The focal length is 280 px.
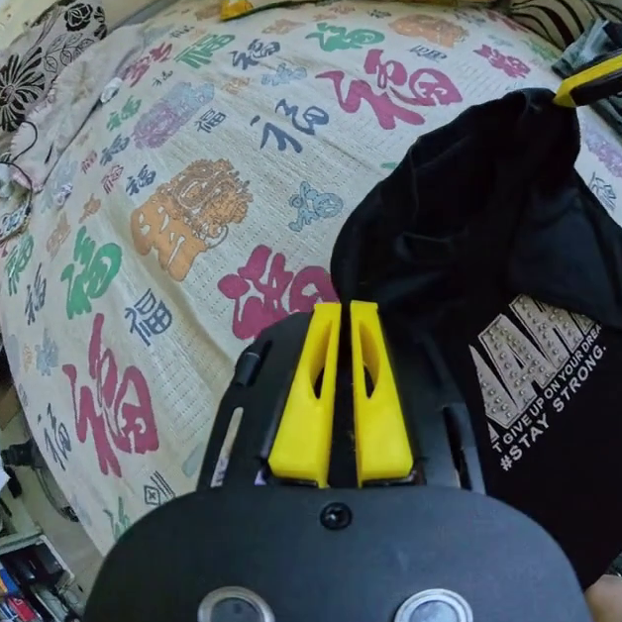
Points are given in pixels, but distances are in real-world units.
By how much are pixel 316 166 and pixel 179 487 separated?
1.992ft

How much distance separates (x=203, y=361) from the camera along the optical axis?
429mm

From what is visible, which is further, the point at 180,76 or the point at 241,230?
the point at 180,76

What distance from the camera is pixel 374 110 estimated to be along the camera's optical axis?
0.468 metres

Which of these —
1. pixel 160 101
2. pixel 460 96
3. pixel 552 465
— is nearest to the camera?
pixel 552 465

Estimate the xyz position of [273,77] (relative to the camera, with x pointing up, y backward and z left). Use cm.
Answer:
(56.5, -53.5, 10.9)

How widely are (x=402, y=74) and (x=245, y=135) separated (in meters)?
0.396

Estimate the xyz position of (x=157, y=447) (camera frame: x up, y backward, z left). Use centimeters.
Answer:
(-23.5, -41.6, 27.0)

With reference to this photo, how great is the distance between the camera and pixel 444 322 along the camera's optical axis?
0.373 m

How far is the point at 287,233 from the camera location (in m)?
0.445

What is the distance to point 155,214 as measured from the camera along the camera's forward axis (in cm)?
49.9

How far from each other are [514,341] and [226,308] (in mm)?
450

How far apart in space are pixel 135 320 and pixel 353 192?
454mm

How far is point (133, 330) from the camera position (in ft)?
1.517

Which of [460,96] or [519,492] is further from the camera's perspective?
[460,96]

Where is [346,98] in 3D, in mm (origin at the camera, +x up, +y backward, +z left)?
(452, -485, -63)

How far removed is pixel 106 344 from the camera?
18.74 inches

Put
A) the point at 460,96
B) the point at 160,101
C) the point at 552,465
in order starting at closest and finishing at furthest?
the point at 552,465
the point at 460,96
the point at 160,101

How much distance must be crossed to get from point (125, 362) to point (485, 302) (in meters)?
0.626

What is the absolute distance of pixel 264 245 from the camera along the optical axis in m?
0.447

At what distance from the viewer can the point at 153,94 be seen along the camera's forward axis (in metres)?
0.628

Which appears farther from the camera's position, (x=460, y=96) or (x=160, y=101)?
(x=160, y=101)

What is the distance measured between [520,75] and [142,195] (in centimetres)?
103.1
